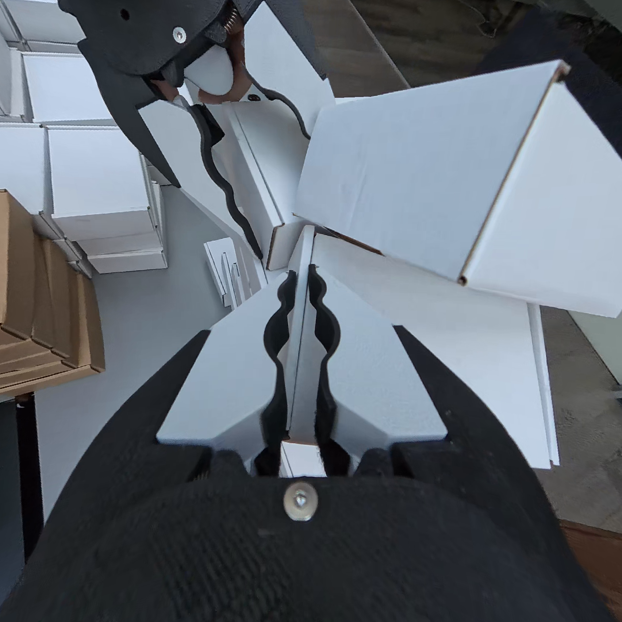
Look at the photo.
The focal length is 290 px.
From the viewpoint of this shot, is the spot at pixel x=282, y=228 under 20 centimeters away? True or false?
True

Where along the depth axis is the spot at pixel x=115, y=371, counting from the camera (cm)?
Roughly 44.1 centimeters

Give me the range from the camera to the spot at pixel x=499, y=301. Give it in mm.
Roughly 162 millimeters

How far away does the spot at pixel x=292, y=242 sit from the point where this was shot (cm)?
Roughly 17.7 centimeters

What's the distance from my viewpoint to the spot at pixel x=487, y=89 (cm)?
Roughly 8.0 centimeters

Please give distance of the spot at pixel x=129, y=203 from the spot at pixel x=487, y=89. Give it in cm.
Roughly 41.9 centimeters

